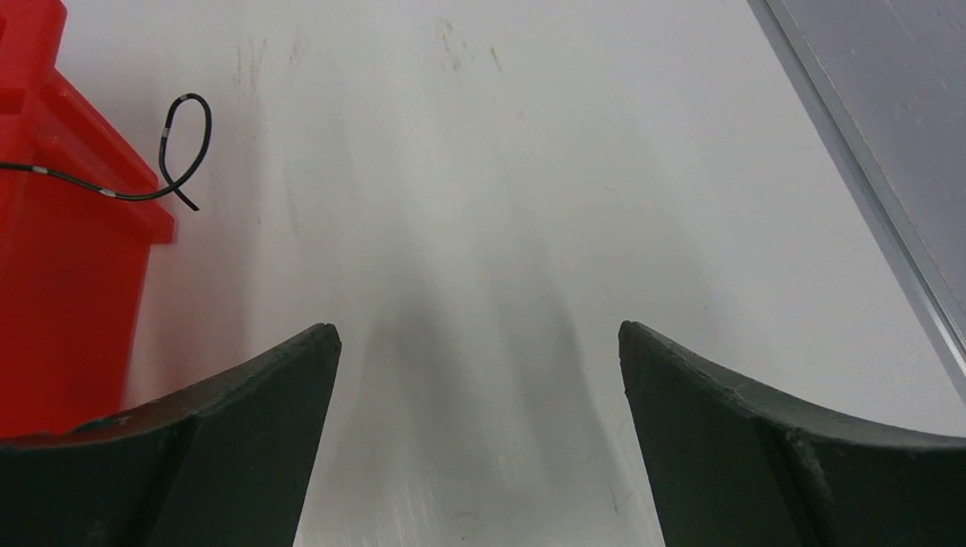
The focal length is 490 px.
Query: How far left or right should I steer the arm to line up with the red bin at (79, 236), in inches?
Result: 4.3 inches to the left.
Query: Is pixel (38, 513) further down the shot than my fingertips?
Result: Yes.
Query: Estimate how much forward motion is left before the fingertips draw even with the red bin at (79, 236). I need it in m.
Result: 0.013 metres.
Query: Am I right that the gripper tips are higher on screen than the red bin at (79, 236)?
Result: No.
